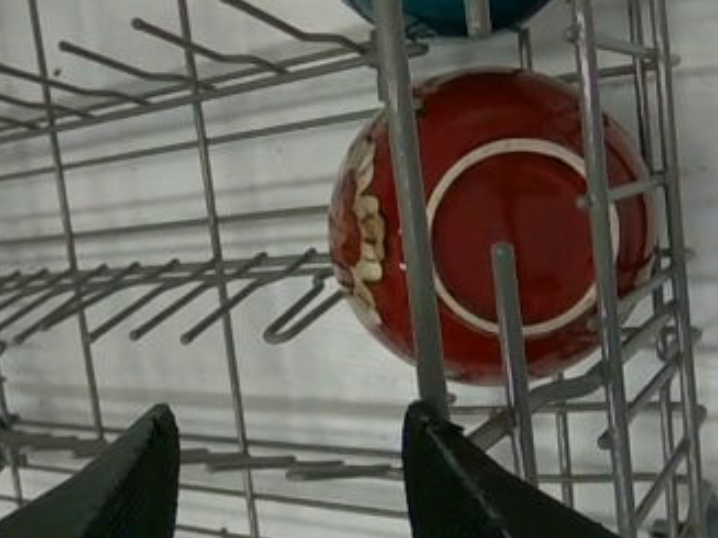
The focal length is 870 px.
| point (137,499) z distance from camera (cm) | 10.6 |
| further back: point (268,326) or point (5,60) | point (5,60) |
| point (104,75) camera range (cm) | 48.6 |
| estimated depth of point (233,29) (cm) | 42.9 |
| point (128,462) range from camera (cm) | 10.8 |
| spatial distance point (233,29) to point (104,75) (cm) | 10.0 |
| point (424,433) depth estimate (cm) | 12.6 |
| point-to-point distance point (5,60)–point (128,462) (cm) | 48.4 |
